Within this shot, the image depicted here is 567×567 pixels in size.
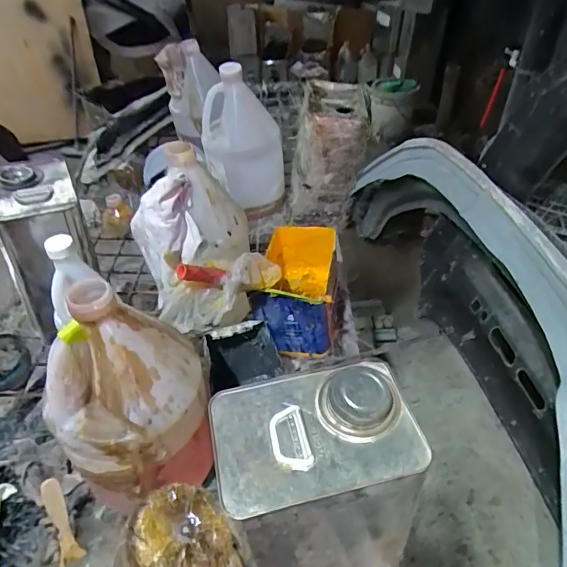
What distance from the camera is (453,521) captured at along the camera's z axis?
4.055ft

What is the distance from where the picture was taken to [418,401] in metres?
1.549

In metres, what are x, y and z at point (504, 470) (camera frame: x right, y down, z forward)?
(0.658, 0.556, 1.355)

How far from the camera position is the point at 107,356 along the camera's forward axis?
394 mm

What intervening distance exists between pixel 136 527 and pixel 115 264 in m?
0.775

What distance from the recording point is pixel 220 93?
872mm

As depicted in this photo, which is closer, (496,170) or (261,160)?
(261,160)

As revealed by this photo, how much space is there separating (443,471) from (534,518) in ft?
0.824

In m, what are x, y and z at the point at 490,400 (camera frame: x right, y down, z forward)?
(0.661, 0.373, 1.456)

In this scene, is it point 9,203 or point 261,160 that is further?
point 9,203

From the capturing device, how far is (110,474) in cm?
44.7

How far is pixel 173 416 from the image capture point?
0.433m

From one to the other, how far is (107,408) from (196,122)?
0.723 metres

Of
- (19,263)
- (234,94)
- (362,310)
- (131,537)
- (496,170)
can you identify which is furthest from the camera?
(19,263)

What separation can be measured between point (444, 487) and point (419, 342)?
588 millimetres

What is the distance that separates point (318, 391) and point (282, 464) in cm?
6.6

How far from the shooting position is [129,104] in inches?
49.02

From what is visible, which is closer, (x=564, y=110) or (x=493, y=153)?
(x=564, y=110)

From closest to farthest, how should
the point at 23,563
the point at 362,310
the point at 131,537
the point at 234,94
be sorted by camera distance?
the point at 131,537 → the point at 23,563 → the point at 234,94 → the point at 362,310

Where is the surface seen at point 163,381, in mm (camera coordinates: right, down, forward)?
(-112, 92, 426)

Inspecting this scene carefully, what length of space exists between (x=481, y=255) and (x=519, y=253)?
13.05 inches

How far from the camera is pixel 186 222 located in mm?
618

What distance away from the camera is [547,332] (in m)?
1.115
